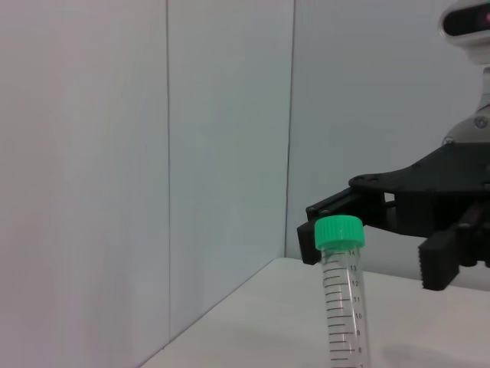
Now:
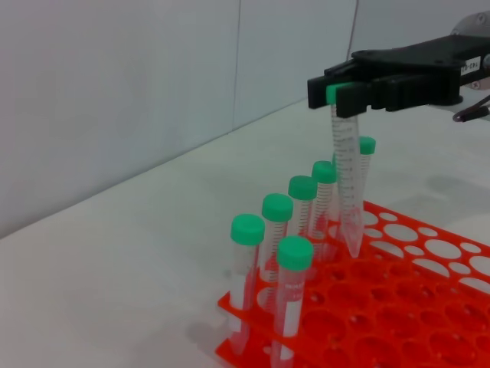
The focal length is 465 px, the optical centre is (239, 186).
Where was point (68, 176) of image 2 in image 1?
out of view
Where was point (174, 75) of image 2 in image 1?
[90, 296]
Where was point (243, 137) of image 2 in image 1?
[184, 350]
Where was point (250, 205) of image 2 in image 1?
out of view
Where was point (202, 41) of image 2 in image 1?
[125, 246]
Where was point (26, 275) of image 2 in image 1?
out of view
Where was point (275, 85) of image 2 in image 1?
[215, 274]
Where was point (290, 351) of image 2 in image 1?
out of view
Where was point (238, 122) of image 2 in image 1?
[176, 329]
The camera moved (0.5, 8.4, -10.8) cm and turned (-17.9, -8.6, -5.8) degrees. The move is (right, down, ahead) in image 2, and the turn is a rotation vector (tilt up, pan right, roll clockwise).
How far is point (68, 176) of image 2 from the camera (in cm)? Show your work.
Match in image 1: out of view, so can't triangulate
Depth ≈ 49.6 cm
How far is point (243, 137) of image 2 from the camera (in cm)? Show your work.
Match in image 1: (184, 350)
Lens distortion: small
Without the rotation = (184, 350) rotated by (17.9, 8.6, 5.8) degrees = (247, 195)
Shift in y = 195 − 137 = 58 px
Pixels from centre = 195 − 186 = 9 px
Depth = (focal length × move down − pixels from centre × move ahead) ÷ shift = (465 × 8.4 − 9 × (-10.8)) ÷ 58 = (3906 − (-97.2)) ÷ 58 = 4003.2 ÷ 58 = 69.0 cm
